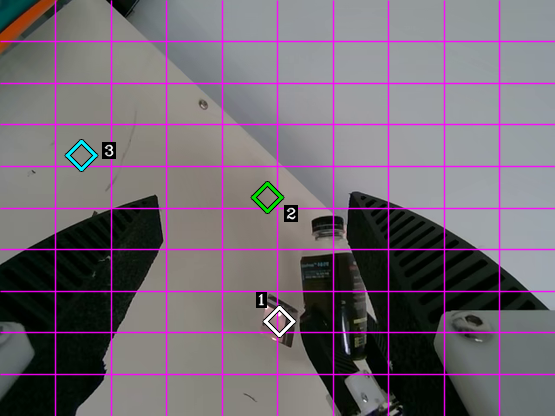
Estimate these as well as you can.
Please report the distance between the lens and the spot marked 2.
509 mm
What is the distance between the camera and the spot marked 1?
454 mm
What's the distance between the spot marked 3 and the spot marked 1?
310 mm
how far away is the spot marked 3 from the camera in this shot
324 mm
